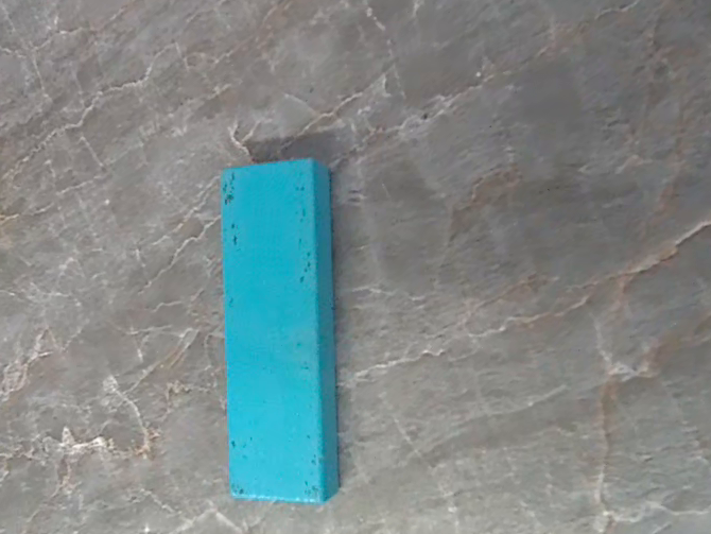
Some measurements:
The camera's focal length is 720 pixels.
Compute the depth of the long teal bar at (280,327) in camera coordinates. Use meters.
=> 0.203 m.
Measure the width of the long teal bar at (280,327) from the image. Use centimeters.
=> 3.2 cm.
